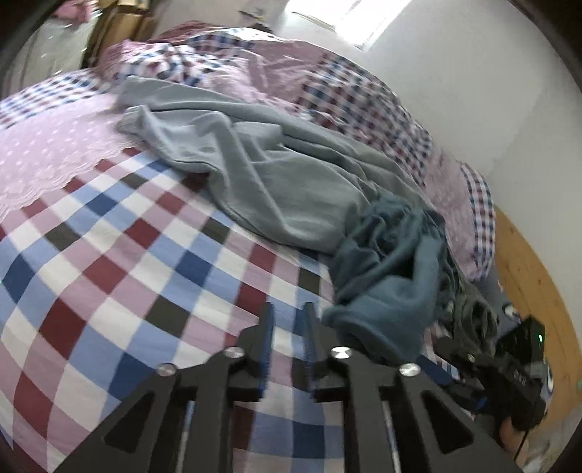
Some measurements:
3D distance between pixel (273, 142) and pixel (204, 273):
264 millimetres
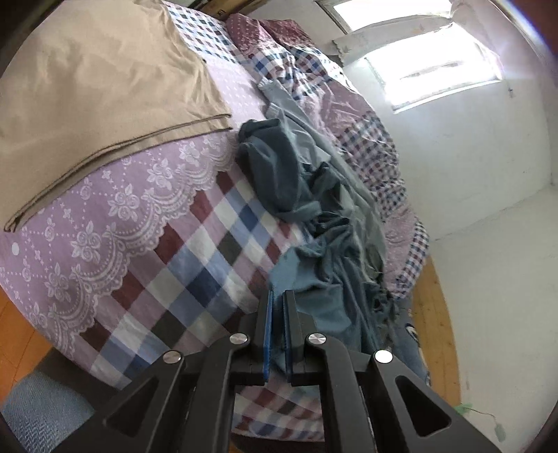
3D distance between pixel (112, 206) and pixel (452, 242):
2106 millimetres
